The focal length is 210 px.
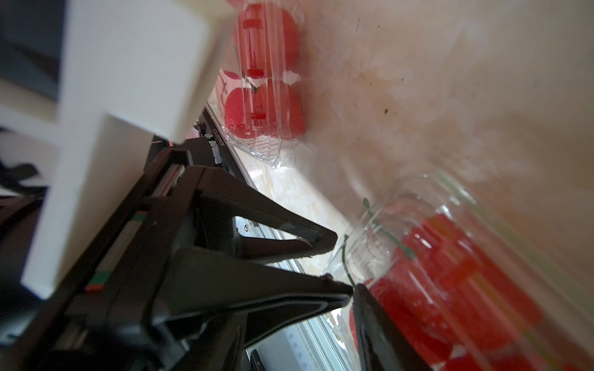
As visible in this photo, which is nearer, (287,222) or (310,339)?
(287,222)

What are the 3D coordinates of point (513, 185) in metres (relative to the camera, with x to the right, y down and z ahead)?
(0.072, 0.001, 0.069)

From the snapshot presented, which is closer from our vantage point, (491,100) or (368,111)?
(491,100)

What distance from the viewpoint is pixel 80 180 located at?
0.193 ft

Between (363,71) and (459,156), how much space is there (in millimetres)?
56

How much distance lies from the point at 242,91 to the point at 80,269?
115 millimetres

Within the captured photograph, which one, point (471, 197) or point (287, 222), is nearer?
point (471, 197)

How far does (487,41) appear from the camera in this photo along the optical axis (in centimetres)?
6.6

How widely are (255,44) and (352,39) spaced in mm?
55

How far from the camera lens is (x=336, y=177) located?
0.440ft

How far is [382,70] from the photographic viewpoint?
0.095 metres

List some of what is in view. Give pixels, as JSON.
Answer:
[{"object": "printed code", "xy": [219, 137]}]

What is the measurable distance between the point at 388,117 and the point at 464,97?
29 millimetres

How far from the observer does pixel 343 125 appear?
0.394 feet

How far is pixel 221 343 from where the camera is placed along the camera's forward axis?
0.226 feet

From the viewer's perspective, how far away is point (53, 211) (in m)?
0.060

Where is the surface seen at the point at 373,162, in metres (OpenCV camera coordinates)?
(0.041, -0.009, 0.110)

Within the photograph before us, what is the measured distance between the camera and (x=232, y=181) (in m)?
0.111
